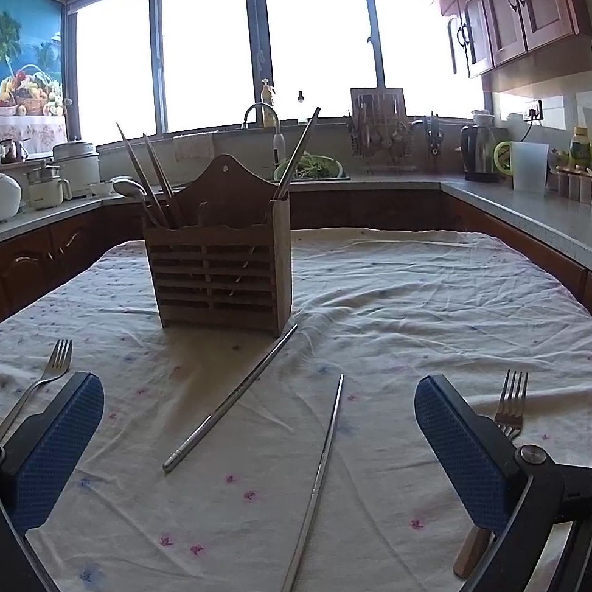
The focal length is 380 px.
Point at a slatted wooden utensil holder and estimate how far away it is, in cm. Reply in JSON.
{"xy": [219, 269], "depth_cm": 37.6}
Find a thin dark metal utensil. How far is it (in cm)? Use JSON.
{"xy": [236, 393], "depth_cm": 28.8}
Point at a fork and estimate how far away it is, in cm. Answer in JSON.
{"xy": [58, 365], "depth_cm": 33.5}
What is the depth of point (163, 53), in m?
2.029
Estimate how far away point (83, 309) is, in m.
0.477
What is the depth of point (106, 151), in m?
2.116
